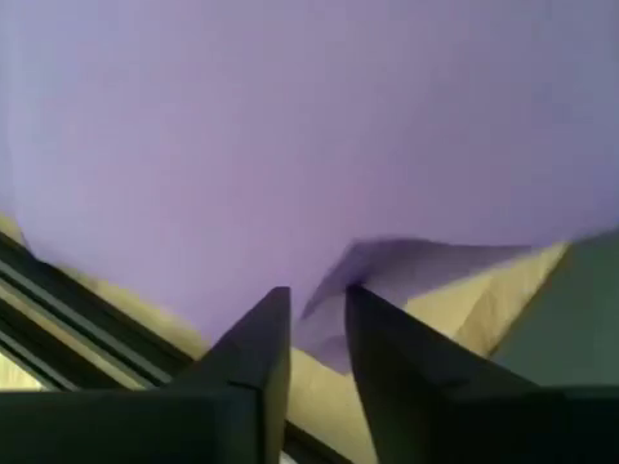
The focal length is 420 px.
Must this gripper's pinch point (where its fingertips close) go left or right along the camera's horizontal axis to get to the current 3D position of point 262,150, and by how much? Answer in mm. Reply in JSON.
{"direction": "left", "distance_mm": 26}

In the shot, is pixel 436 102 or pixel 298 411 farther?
pixel 298 411

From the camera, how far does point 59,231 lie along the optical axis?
247mm

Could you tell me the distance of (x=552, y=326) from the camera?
17.1cm

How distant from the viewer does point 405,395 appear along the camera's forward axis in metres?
0.069

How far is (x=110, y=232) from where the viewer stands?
233 mm

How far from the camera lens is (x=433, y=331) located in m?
0.080

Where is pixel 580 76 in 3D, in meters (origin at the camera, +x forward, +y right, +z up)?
(0.142, 0.090, 0.051)

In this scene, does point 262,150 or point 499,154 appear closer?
point 499,154

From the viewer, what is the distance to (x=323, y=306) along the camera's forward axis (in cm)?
20.0

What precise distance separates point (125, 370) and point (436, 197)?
0.631ft

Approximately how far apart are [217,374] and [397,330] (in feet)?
0.117

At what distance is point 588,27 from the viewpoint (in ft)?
0.453

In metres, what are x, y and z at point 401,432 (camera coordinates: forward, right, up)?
(0.071, 0.016, -0.034)

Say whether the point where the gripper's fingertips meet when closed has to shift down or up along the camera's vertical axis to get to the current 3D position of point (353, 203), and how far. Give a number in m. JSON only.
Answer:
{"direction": "up", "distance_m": 0.033}

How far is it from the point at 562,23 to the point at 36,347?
335 mm

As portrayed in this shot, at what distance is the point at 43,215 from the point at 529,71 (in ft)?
0.868

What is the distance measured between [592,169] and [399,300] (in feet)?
0.287

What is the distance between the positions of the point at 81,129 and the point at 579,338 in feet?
0.840

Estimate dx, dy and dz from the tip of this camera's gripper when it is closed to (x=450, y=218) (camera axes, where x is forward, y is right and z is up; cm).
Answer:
(6.2, 5.3, 2.6)

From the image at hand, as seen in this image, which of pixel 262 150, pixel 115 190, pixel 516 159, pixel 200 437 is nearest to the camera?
pixel 200 437

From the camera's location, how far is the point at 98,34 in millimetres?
203

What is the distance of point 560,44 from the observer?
141 mm

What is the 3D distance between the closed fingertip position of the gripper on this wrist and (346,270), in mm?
84

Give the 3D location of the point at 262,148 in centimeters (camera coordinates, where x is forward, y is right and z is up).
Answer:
(19.0, -2.2, 3.8)

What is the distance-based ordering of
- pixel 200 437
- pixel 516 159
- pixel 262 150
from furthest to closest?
pixel 262 150, pixel 516 159, pixel 200 437
